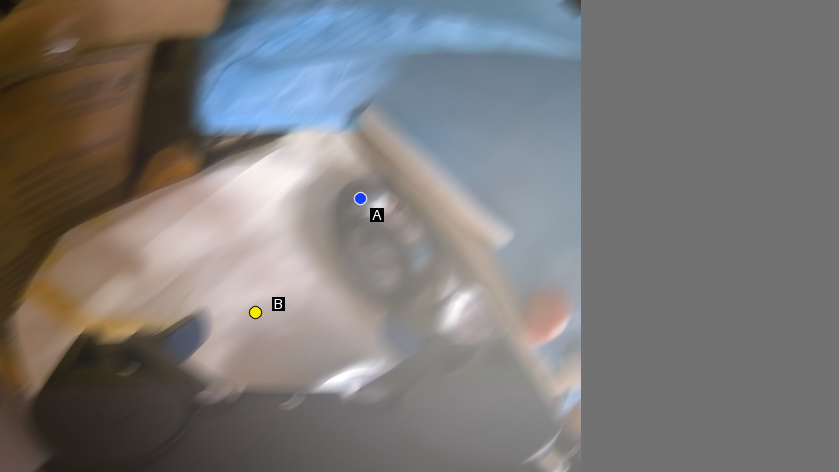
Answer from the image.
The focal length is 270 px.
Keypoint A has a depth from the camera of 27.9 centimeters.
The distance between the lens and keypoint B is 20.1 centimeters.
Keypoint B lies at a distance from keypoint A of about 16.2 centimeters.
